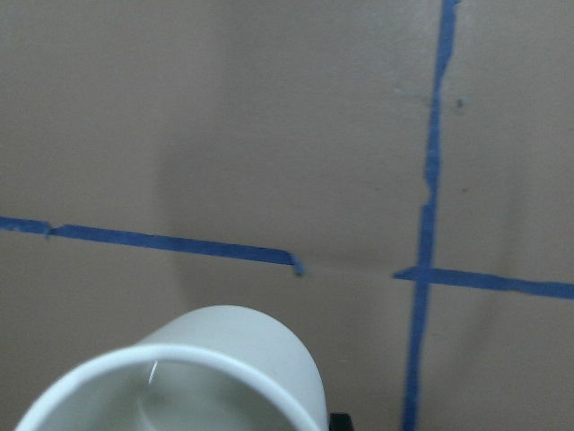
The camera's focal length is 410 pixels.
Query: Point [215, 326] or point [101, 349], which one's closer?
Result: Point [215, 326], it seems.
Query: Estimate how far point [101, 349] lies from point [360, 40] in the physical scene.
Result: ~28.4 cm
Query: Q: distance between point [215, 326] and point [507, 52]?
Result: Straight line: 24.6 cm.
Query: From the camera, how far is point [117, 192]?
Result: Point [117, 192] sits about 30.0 cm away.
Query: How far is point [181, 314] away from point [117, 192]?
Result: The distance is about 9.9 cm.
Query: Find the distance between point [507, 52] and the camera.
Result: 26.4 cm or so.
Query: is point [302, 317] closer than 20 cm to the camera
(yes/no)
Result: no
